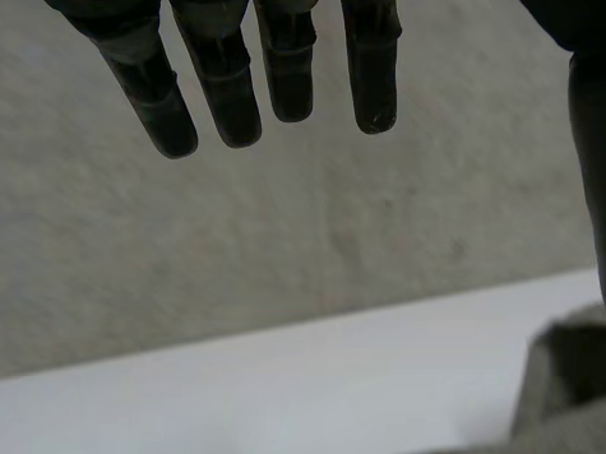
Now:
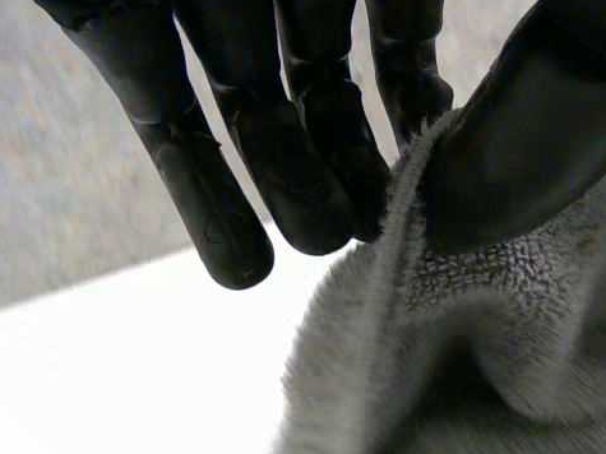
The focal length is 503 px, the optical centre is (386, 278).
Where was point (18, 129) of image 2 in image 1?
[62, 216]
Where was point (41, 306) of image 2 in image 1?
[44, 383]
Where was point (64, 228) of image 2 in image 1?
[83, 309]
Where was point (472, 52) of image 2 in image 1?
[499, 192]
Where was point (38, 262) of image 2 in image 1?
[52, 337]
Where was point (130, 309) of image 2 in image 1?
[130, 408]
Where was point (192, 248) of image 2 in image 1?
[200, 340]
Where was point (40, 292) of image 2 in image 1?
[46, 365]
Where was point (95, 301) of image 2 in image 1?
[97, 388]
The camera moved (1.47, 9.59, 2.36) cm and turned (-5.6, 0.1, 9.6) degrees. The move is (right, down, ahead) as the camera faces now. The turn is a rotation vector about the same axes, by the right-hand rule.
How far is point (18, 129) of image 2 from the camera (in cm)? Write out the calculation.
In image 1: (62, 216)
Lens distortion: small
Corrected for the turn = (62, 216) rotated by (5.6, -0.1, -9.6) degrees = (47, 222)
Disparity in y = 222 - 129 = 93 px
Pixels from centre = 222 - 278 = -56 px
Depth = (focal length * move down - pixels from centre * move ahead) / disparity = (503 * 9.59 - (-56) * 2.36) / 93 = (4823.77 - (-132.16)) / 93 = 4955.93 / 93 = 53.3 cm
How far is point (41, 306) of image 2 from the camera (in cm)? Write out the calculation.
In image 1: (44, 383)
Lens distortion: small
Corrected for the turn = (44, 383) rotated by (5.6, -0.1, -9.6) degrees = (68, 387)
Disparity in y = 387 - 306 = 81 px
Pixels from centre = 387 - 278 = 109 px
Depth = (focal length * move down - pixels from centre * move ahead) / disparity = (503 * 9.59 - 109 * 2.36) / 81 = (4823.77 - 257.24) / 81 = 4566.53 / 81 = 56.4 cm
